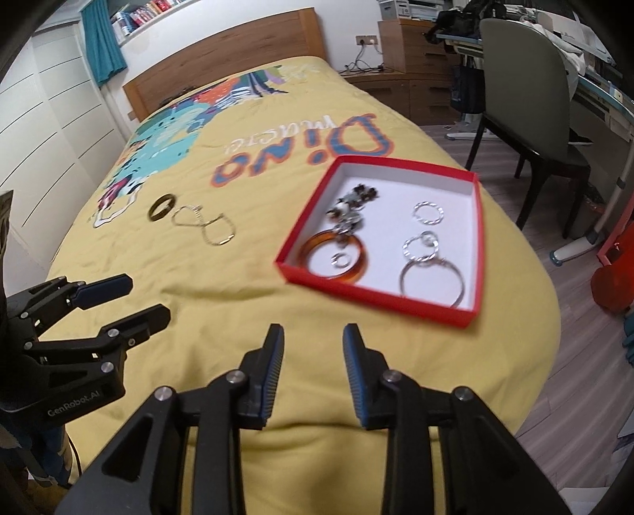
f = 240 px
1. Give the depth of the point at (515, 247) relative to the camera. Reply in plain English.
In this image, the depth of the point at (515, 247) is roughly 0.233 m.
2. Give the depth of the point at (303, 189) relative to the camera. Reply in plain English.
In this image, the depth of the point at (303, 189) is roughly 0.357 m.
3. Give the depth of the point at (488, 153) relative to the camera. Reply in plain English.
In this image, the depth of the point at (488, 153) is roughly 1.135 m.
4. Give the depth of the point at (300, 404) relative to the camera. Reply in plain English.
In this image, the depth of the point at (300, 404) is roughly 0.174 m.
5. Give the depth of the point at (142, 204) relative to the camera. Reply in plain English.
In this image, the depth of the point at (142, 204) is roughly 0.482 m.
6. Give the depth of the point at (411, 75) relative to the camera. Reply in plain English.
In this image, the depth of the point at (411, 75) is roughly 1.151 m.
